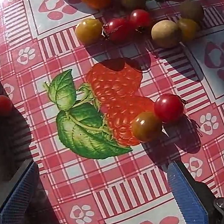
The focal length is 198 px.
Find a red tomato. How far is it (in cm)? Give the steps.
Pixel: (168, 107)
Endpoints: (169, 93), (169, 123)
Apparent size = 123 − 93 = 30 px
Physical size ≈ 2.2 cm
Distance from the camera = focal length × physical size ÷ apparent size = 198 × 2.2 ÷ 30 = 14.5 cm
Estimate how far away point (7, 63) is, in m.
0.168
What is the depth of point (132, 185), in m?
0.142
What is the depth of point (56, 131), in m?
0.153
